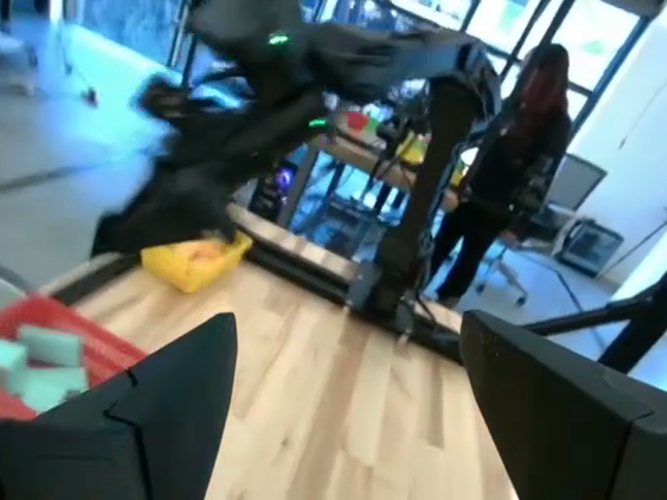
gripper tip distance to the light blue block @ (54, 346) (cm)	42.6
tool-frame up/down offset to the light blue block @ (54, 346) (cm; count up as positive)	-18.0
